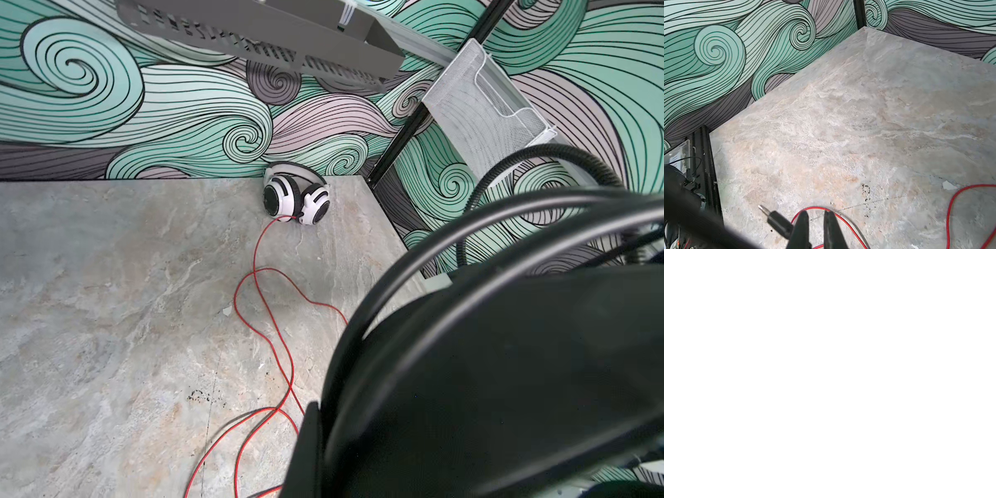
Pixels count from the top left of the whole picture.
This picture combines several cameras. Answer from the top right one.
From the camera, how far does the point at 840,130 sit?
0.47 meters

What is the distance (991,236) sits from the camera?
292 mm

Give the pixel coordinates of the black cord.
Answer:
(778, 222)

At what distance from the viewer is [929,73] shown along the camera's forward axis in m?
0.51

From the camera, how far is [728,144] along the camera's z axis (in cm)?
55.2

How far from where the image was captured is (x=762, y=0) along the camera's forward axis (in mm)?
551

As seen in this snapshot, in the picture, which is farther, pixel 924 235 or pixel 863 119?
pixel 863 119

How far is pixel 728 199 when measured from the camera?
437 mm

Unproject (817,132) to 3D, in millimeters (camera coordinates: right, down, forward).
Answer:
(-34, 20, 488)

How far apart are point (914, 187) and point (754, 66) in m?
0.60

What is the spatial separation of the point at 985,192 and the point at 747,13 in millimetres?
700

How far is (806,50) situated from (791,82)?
0.16 m

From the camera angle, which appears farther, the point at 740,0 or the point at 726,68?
the point at 726,68

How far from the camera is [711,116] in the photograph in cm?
64.8

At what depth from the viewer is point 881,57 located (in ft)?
1.98

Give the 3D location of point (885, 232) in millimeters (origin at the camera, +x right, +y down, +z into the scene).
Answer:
(90, 167, 324)

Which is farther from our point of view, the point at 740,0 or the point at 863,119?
the point at 740,0

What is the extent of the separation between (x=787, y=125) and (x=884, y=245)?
35.2cm
